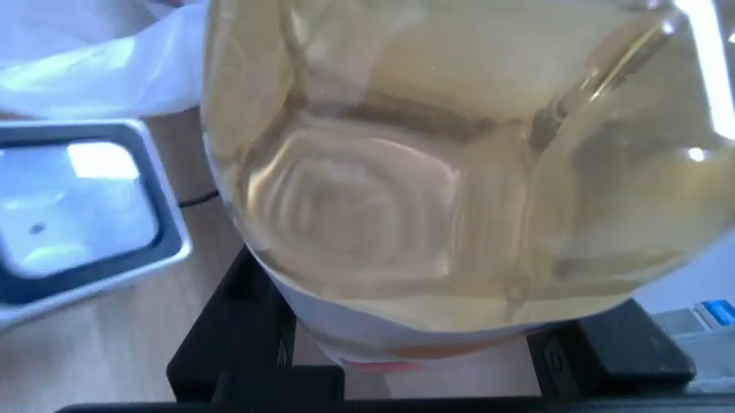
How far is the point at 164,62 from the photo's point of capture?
0.891ft

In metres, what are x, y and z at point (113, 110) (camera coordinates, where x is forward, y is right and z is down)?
(0.234, -0.159, -0.060)

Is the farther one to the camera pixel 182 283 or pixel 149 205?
pixel 182 283

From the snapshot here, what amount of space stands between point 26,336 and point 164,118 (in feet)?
0.617

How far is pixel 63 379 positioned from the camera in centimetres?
20.5

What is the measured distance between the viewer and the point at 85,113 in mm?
220

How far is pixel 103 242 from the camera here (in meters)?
0.188

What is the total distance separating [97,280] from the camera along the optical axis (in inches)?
7.09

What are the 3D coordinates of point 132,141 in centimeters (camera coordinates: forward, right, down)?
(21.6, -13.5, -3.7)

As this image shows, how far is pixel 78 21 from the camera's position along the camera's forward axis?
273mm

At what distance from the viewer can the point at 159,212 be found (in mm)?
216

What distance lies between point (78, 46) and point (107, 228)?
0.160m

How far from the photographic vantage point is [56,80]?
0.742 feet

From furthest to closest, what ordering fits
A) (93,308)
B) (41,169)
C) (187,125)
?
1. (187,125)
2. (93,308)
3. (41,169)

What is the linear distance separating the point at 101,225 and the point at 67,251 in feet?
0.066

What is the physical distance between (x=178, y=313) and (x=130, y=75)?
0.172 meters

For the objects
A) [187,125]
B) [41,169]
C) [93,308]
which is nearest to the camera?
[41,169]

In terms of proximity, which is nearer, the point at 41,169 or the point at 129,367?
the point at 41,169

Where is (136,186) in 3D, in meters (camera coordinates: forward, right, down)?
(0.210, -0.129, -0.011)

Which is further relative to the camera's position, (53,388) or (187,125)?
(187,125)

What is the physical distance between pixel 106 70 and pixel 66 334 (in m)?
0.171

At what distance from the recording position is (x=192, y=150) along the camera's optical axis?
0.332 metres

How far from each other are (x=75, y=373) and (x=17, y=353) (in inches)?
1.16
